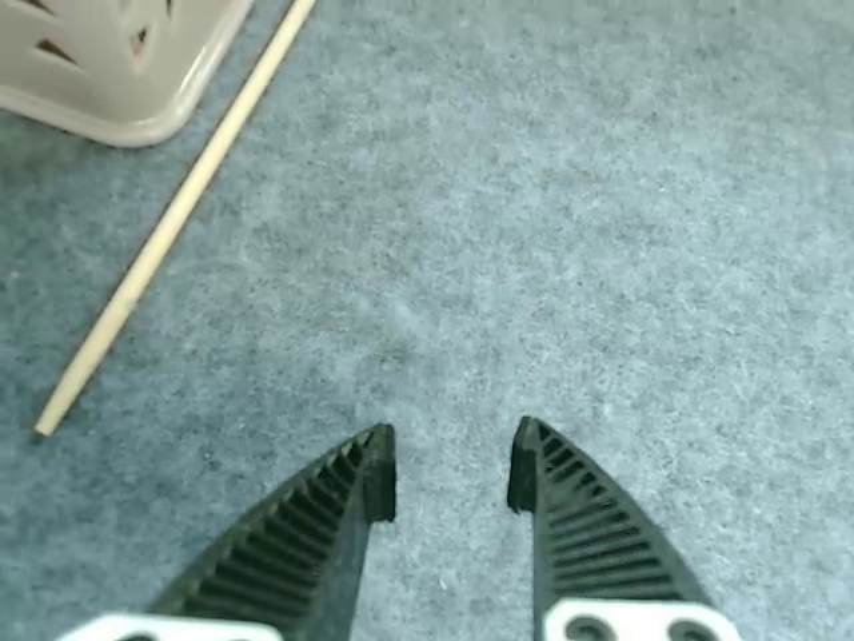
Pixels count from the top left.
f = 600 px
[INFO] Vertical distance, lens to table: 16.5 centimetres.
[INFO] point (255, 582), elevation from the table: 7.1 centimetres.
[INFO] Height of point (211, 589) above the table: 7.2 centimetres.
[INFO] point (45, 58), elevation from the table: 2.7 centimetres.
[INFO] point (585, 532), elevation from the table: 7.1 centimetres.
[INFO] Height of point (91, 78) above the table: 2.3 centimetres.
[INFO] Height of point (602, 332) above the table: 0.0 centimetres.
